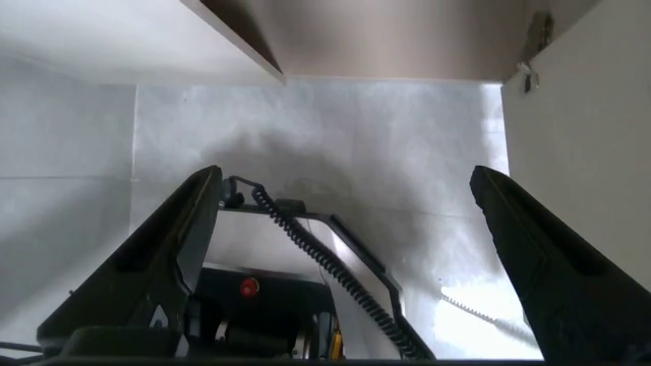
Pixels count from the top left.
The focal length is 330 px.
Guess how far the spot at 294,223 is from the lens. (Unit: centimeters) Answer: 49.3 centimeters
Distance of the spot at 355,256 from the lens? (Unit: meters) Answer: 0.501 meters
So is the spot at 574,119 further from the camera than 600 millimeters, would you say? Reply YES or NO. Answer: NO
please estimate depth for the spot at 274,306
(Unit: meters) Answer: 0.517 meters
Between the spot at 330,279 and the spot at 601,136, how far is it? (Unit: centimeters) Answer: 36.0 centimeters
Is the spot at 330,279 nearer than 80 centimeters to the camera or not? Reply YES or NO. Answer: YES
